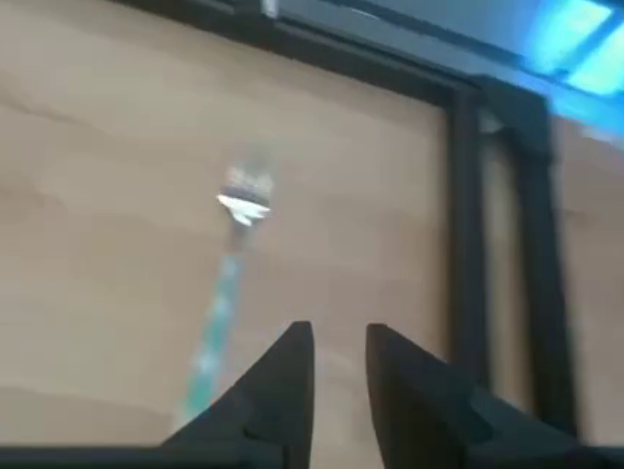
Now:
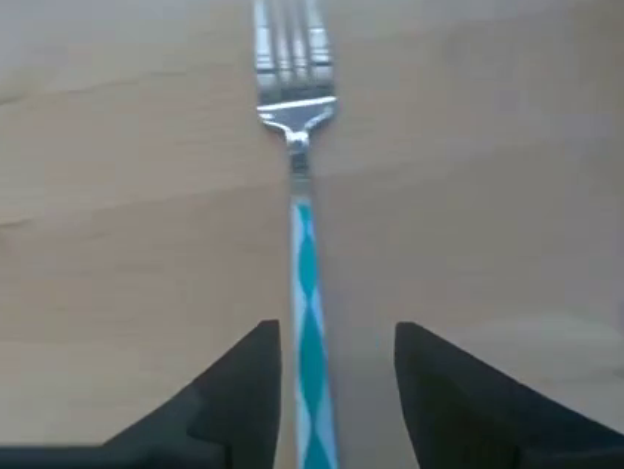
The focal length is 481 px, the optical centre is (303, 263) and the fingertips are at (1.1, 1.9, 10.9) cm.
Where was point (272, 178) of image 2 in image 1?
[216, 234]
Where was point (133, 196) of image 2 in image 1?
[133, 212]
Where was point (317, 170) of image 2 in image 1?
[248, 242]
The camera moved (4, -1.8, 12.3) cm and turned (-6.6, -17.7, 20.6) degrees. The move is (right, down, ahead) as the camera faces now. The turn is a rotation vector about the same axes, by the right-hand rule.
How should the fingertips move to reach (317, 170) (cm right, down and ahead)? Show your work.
Match in image 1: (248, 242)
Lens distortion: small
Corrected for the turn = (248, 242) rotated by (6.6, 17.7, -20.6) degrees = (381, 180)
Parallax in x = 381 − 317 = 64 px
Pixels from centre = 381 − 303 = 78 px
Depth = (focal length × move right − pixels from centre × move ahead) ÷ parallax = (481 × 4 − 78 × 12.3) ÷ 64 = (1924 − 959.4) ÷ 64 = 964.6 ÷ 64 = 15.1 cm
Right of the camera = (x − centre x) × depth ÷ focal length = (317 − 303) × 15.1 ÷ 481 = 0.4 cm
Down from the camera = (y − centre y) × depth ÷ focal length = (170 − 263) × 15.1 ÷ 481 = -2.9 cm
Offset = (right, down, depth) − fingertips = (0.4, -2.9, 15.1) − (1.1, 1.9, 10.9) = (-0.7, -4.8, 4.2) cm
Between the fingers? no
